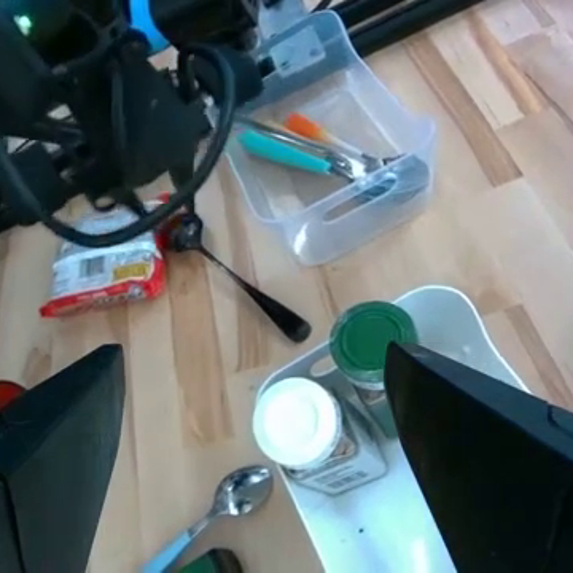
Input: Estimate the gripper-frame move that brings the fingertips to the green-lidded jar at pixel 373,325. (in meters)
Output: 0.07 meters right, 0.06 meters down, 0.15 meters forward.
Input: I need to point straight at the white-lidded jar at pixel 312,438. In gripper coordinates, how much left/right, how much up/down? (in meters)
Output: 0.04 meters right, 0.10 meters down.
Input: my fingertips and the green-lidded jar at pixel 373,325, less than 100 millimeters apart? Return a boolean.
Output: False
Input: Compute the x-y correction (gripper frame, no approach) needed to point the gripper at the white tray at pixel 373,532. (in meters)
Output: 0.09 meters right, 0.20 meters down.
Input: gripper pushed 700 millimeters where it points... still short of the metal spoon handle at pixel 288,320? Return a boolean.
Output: False
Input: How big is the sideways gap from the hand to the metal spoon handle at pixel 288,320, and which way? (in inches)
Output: 2 inches right.
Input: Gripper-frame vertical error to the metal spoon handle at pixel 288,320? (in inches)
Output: 5 inches down.
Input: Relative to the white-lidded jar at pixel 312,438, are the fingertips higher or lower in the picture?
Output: Higher.
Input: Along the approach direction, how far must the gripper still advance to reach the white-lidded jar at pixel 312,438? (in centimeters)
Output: 11 centimeters.
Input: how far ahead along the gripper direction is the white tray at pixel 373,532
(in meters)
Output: 0.15 meters.
